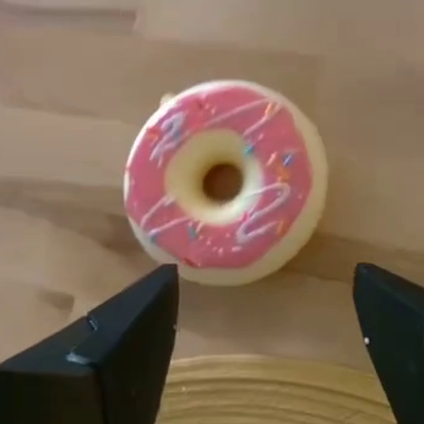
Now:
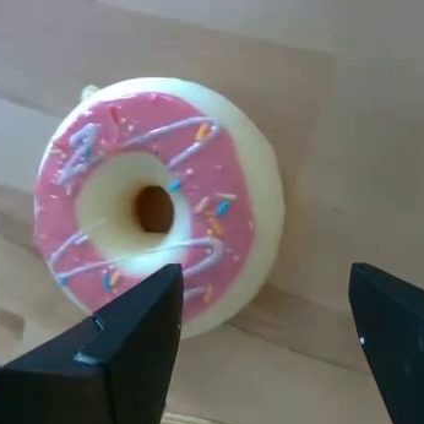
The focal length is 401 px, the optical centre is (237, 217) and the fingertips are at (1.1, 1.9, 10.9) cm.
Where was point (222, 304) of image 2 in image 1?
[292, 235]
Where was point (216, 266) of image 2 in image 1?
[285, 205]
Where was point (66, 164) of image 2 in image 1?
[158, 144]
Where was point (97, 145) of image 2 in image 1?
[184, 127]
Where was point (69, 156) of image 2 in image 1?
[160, 138]
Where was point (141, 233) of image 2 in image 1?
[212, 199]
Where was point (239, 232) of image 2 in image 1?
[301, 178]
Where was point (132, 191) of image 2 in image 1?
[206, 167]
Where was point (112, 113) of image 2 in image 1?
[197, 102]
